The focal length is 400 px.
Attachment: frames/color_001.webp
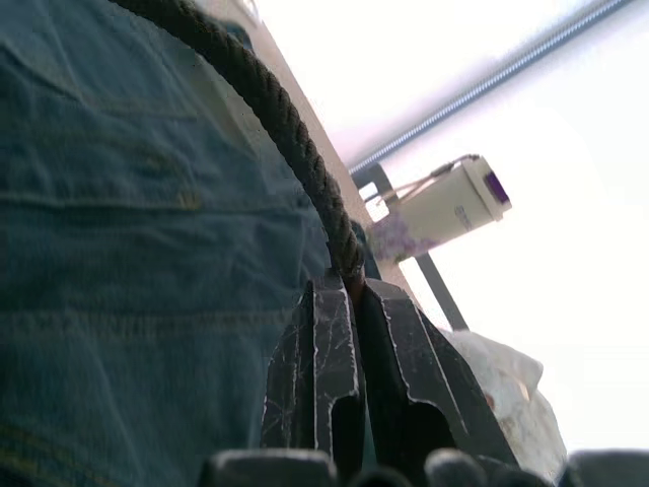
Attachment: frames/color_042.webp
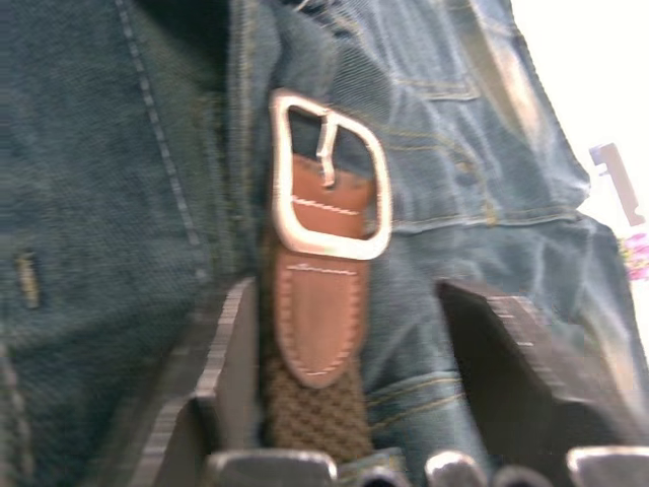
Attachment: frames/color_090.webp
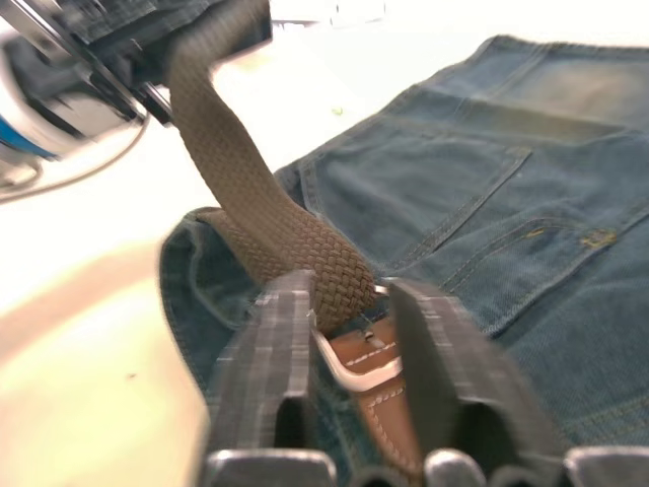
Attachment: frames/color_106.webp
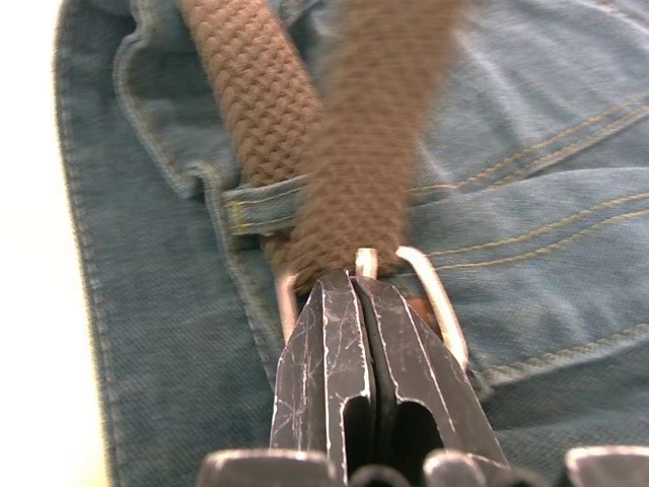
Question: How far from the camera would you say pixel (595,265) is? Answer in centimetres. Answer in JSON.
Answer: {"value_cm": 12.2}

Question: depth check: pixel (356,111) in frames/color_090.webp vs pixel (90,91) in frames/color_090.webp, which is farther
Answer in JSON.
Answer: {"value": "pixel (356,111) in frames/color_090.webp"}

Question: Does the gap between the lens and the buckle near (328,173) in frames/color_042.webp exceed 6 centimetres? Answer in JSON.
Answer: {"value": true}

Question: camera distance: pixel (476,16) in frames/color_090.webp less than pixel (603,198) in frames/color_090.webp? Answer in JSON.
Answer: {"value": false}

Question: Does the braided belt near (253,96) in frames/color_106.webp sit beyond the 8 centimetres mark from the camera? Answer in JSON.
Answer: {"value": true}

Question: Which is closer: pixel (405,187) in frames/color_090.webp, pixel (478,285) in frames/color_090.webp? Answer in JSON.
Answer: {"value": "pixel (478,285) in frames/color_090.webp"}

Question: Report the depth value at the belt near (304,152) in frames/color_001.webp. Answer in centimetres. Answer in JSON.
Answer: {"value_cm": 9.2}

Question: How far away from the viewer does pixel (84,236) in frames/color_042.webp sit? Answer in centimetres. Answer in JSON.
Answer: {"value_cm": 7.8}

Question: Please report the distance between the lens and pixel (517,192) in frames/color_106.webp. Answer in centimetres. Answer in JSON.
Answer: {"value_cm": 13.7}

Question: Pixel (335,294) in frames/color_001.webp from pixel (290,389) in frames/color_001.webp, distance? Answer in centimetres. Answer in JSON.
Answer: {"value_cm": 2.5}

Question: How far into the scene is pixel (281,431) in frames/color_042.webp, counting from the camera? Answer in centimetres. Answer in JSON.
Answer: {"value_cm": 8.9}

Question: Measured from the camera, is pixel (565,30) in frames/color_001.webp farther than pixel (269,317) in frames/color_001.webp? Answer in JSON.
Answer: {"value": true}

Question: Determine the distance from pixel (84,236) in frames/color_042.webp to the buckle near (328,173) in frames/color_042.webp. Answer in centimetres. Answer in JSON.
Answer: {"value_cm": 6.1}

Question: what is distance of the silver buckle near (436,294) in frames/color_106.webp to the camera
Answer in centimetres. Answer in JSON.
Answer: {"value_cm": 10.9}

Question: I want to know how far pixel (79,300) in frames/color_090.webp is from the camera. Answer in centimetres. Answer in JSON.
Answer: {"value_cm": 27.4}

